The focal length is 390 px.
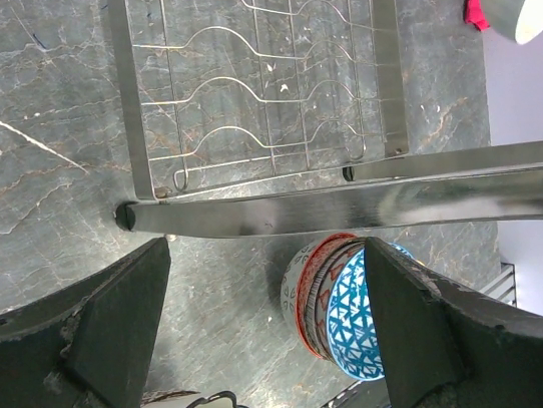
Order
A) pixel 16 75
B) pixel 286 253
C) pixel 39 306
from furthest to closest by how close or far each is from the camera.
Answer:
1. pixel 286 253
2. pixel 16 75
3. pixel 39 306

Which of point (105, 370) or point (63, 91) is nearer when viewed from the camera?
point (105, 370)

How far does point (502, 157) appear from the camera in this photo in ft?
1.092

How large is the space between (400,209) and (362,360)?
19.6 centimetres

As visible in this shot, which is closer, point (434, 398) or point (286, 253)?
point (434, 398)

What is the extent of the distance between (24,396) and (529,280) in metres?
0.902

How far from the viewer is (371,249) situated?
13.5 cm

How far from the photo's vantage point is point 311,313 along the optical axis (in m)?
0.324

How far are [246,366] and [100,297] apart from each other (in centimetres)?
31.4

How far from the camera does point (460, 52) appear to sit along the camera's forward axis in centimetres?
64.1

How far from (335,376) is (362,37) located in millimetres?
406

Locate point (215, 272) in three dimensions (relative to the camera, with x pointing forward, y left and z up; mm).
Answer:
(349, 49, -60)

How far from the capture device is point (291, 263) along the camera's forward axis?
369 mm

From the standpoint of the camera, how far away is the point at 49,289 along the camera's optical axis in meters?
0.266

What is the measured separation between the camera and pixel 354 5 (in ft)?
1.526

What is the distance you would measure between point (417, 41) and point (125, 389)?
1.932ft

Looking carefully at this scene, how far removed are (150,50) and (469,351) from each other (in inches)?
12.17

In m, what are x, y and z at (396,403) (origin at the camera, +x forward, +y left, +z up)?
(0.112, -0.035, -0.057)

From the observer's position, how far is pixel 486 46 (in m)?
0.710

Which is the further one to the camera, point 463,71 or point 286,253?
point 463,71

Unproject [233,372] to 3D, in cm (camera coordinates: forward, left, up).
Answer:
(36.3, 3.5, -15.5)

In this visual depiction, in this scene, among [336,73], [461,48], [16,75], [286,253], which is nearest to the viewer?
[16,75]

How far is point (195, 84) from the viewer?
33.3cm
